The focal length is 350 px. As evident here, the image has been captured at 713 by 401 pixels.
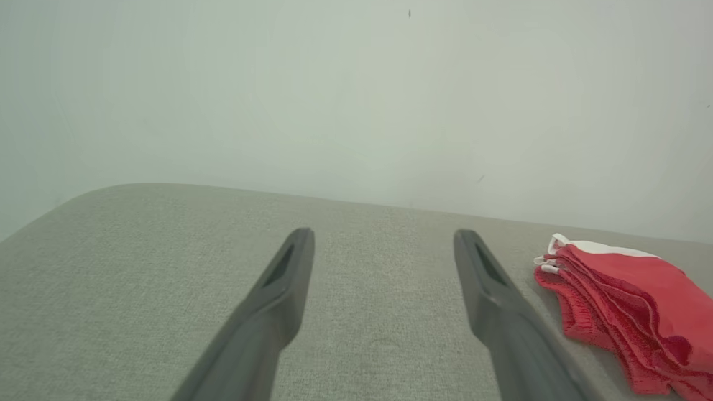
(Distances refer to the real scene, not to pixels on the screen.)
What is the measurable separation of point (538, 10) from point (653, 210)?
1.541 ft

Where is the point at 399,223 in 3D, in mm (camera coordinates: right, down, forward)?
(53, 28, 416)

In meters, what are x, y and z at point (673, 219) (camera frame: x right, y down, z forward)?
(0.660, 0.037, 0.673)

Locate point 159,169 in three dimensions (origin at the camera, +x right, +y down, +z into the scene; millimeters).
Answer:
(-354, -55, 641)

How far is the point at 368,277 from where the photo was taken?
1.008 ft

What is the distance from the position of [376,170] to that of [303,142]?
0.455ft

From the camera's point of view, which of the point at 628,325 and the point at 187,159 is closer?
the point at 628,325

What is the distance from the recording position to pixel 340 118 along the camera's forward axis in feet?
1.987

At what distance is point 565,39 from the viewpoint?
55.1cm

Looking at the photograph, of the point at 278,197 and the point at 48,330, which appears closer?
the point at 48,330

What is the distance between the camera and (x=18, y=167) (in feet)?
2.095

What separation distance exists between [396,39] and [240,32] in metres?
0.241

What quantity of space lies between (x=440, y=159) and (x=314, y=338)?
0.464 metres

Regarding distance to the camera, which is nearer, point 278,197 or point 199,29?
point 278,197

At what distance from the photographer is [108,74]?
0.579 m

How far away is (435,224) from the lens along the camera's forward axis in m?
0.425

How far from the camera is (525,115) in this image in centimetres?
59.9

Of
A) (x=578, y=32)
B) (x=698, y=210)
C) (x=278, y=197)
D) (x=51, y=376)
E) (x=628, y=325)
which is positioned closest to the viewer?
(x=51, y=376)

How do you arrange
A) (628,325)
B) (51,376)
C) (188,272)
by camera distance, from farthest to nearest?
(188,272) > (628,325) > (51,376)

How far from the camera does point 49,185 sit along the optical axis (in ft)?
2.141

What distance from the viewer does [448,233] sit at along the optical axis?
404 mm

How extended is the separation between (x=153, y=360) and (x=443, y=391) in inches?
7.40

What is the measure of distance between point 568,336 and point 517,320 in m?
0.247
